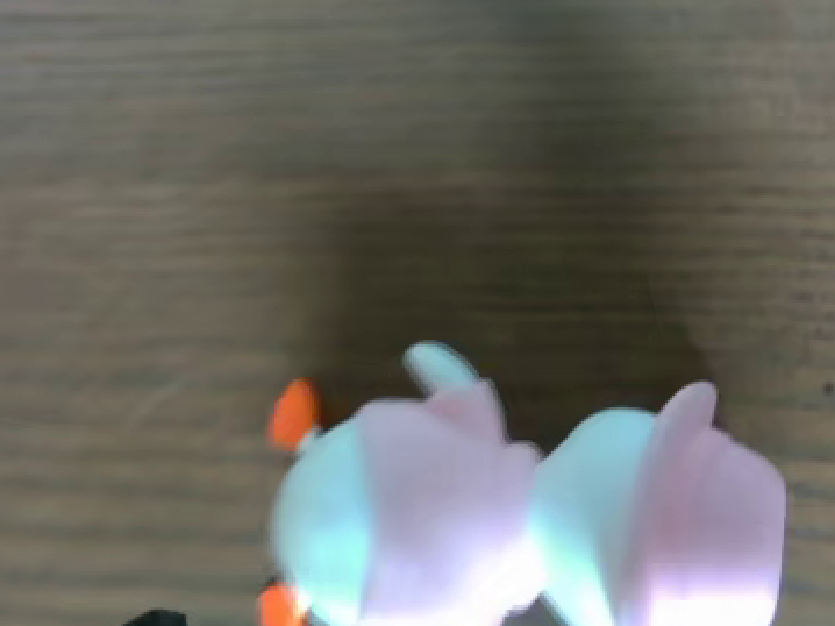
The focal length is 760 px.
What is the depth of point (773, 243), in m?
0.20
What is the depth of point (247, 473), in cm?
19.3
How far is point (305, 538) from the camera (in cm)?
15.0
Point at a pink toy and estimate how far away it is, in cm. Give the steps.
Location: (433, 524)
Edge pixels: (272, 524), (781, 552)
Size in pixels = √((781 − 272)² + (552 − 524)²) = 510 px
Physical size ≈ 10.1 cm
Depth = focal length × physical size ÷ size in pixels = 760 × 10.1 ÷ 510 = 15.1 cm
